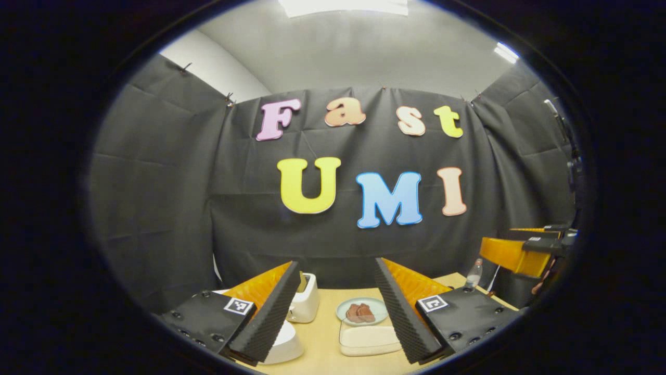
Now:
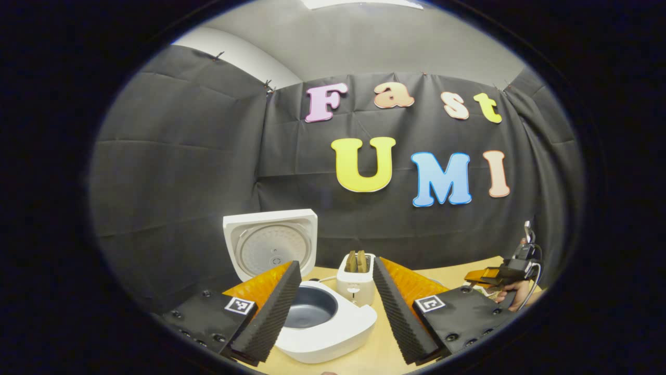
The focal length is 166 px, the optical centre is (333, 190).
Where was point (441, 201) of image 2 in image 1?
[388, 222]
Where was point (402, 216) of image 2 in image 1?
[347, 237]
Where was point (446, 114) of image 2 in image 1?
[399, 131]
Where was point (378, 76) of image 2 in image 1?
[335, 91]
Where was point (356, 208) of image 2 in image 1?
[302, 228]
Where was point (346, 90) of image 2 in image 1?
[299, 107]
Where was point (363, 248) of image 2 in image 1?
[307, 267]
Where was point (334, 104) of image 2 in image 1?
[285, 122]
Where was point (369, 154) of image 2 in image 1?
[313, 175]
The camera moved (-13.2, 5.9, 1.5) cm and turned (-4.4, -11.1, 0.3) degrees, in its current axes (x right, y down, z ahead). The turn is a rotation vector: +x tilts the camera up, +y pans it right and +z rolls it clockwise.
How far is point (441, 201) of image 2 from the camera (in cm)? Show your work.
Match in image 1: (388, 222)
Lens distortion: too large to triangulate
Estimated depth: about 74.1 cm
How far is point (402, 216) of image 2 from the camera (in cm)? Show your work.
Match in image 1: (347, 237)
Lens distortion: too large to triangulate
Estimated depth: about 81.6 cm
